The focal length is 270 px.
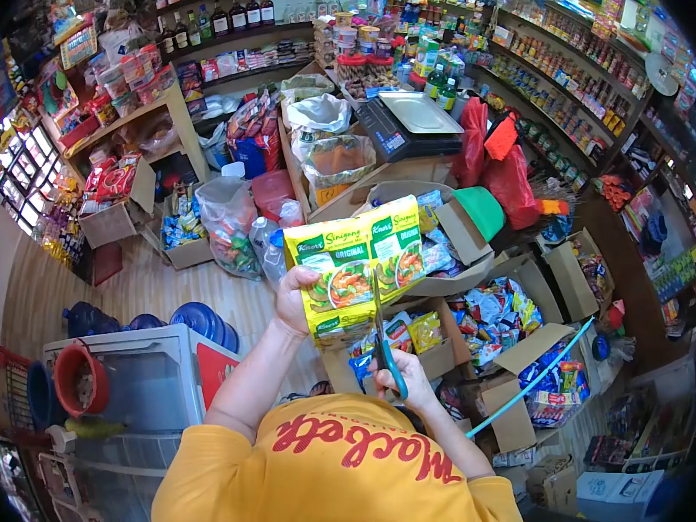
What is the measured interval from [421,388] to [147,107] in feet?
5.767

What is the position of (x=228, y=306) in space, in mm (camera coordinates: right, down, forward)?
(-655, 249, 1351)

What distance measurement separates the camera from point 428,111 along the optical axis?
894mm

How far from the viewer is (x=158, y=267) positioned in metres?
1.459

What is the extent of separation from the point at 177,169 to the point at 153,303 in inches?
35.69

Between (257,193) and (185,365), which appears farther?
(257,193)

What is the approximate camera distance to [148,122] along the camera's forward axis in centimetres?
117.3

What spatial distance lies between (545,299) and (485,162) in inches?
32.67

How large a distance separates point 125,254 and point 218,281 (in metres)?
0.794

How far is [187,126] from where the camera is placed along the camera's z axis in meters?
1.325

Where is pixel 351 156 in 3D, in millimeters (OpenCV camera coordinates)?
(19, -454, 1102)

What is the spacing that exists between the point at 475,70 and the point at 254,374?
279.3 cm

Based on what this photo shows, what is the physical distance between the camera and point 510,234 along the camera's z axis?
2.946ft

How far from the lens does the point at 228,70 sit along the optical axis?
4.077 feet

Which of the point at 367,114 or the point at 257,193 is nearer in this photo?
the point at 367,114

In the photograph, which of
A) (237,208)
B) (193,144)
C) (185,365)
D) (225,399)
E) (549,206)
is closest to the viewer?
(225,399)

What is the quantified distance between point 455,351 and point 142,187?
5.622 ft

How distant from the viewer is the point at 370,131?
3.024 feet

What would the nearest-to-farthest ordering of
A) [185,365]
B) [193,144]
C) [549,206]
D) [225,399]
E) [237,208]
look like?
[225,399] < [185,365] < [549,206] < [237,208] < [193,144]

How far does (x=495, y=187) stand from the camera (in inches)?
35.35

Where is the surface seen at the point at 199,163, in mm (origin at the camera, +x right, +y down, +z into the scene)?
(-992, -653, 1502)

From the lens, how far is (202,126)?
4.881 feet
